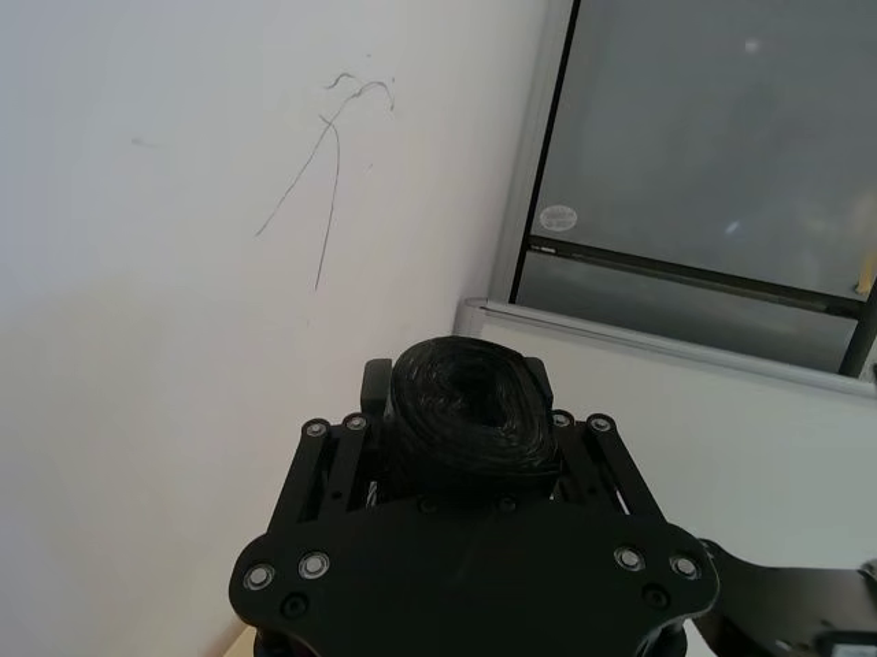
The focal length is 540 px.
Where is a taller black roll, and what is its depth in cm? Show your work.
Pixel: (467, 411)
Edges: (388, 416), (550, 416)
Size in pixels = 550 - 388 = 162 px
Real size ≈ 4.4 cm
Depth = focal length × real size / size in pixels = 540 × 4.4 / 162 = 14.7 cm
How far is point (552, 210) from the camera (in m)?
1.117
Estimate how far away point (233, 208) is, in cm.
27.8
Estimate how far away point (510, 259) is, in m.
1.125
